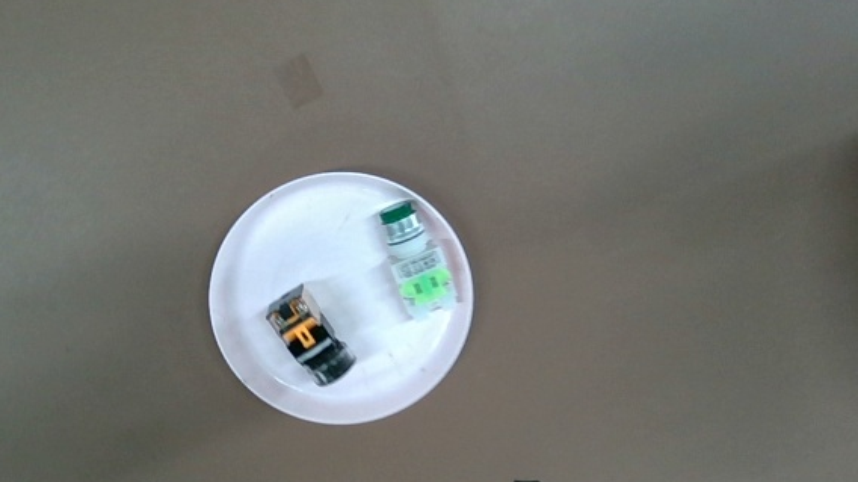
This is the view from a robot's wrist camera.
Does the white plate measure less than 10 centimetres from side to side?
(1) No (2) Yes
=> 1
